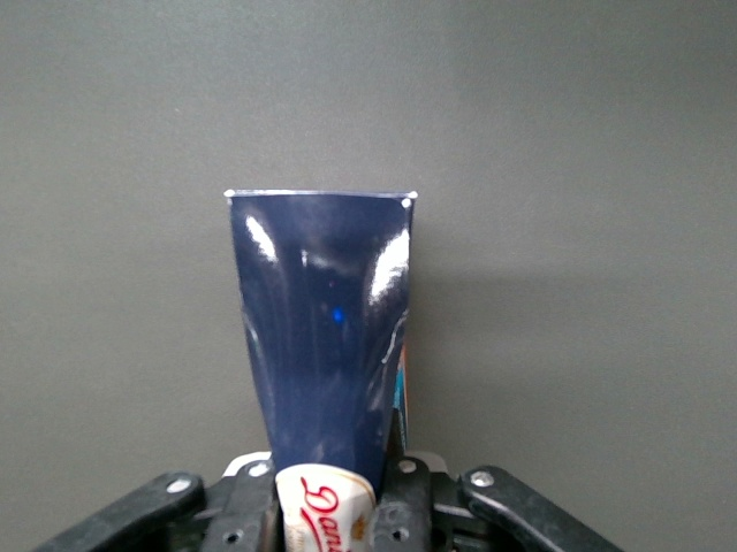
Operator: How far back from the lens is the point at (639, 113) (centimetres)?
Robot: 21.5 cm
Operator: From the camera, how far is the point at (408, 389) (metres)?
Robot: 0.231 m
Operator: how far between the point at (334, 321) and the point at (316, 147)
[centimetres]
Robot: 14.1 cm
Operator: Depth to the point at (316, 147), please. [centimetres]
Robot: 21.7 cm
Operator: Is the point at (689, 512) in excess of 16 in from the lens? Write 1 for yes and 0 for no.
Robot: 0
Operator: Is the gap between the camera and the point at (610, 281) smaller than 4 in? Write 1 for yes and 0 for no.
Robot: 0
